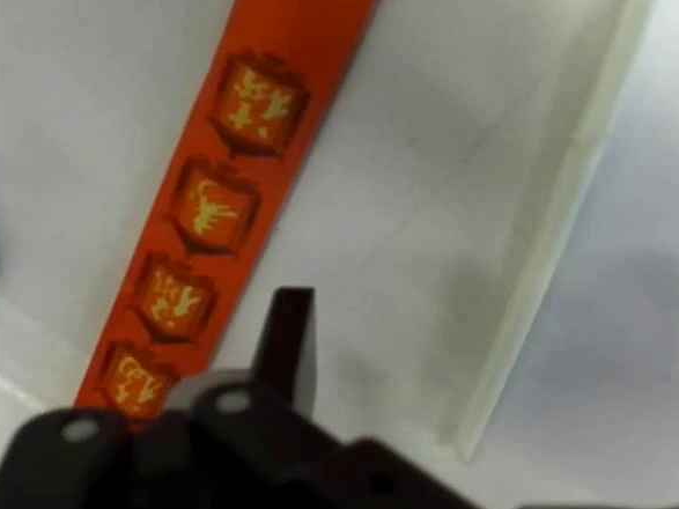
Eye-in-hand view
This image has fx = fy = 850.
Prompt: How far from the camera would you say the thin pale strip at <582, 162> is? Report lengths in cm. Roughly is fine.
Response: 18 cm.

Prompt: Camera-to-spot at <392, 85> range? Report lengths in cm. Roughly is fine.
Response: 19 cm.

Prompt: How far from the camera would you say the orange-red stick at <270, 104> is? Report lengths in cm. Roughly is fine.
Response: 19 cm.

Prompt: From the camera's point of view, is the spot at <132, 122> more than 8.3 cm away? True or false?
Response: True.

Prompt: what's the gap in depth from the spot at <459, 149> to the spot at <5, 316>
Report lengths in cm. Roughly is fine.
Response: 4 cm.

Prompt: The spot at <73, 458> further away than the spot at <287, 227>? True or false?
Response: False.

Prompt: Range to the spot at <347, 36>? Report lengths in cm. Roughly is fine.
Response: 18 cm.

